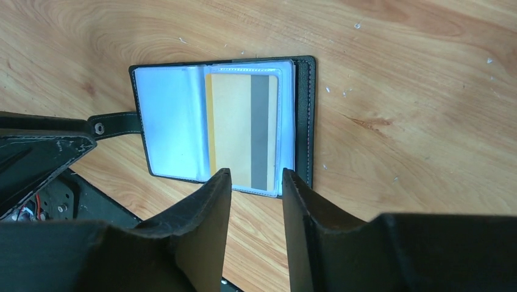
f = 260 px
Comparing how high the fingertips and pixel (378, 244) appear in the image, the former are higher.
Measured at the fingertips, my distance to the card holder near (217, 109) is 6.8 cm.
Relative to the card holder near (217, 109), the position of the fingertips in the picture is lower.
